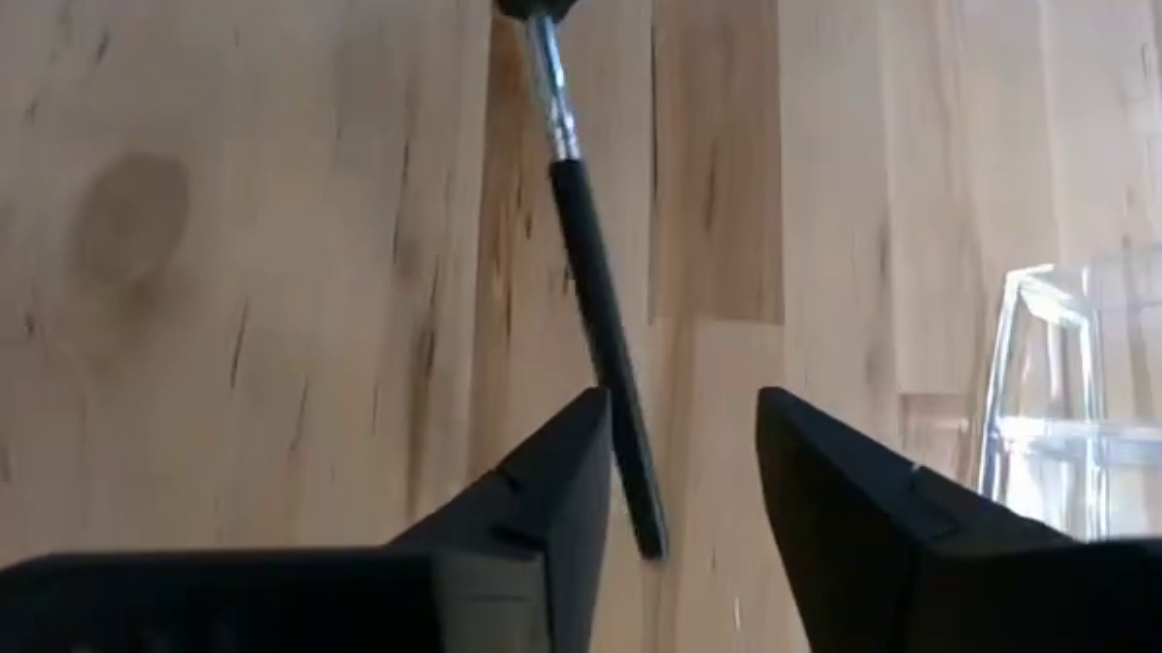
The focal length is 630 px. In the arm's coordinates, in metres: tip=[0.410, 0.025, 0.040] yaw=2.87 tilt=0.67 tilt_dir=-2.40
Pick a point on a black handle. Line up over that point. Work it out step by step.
Black handle: pixel (593, 323)
Spot straight below the gripper: (600, 415)
Offset right in the image ≈ -0.012 m
Offset up in the image ≈ 0.017 m
Image right, in the arm's axes = (cos(yaw), sin(yaw)) = (cos(2.87), sin(2.87)) = (-0.963, 0.268)
Image up, in the arm's axes = (-sin(yaw), cos(yaw)) = (-0.268, -0.963)
Move = offset right · image right + offset up · image up = -0.012 · (-0.963, 0.268) + 0.017 · (-0.268, -0.963) = (0.007, -0.020) m
New position = tip + move = (0.410, 0.025) + (0.007, -0.020) = (0.417, 0.005) m
Length of the move = √(0.007² + (-0.020)²) = 0.021 m
Already lined up (within 0.02 m)? 0.021 ≥ 0.02, so no
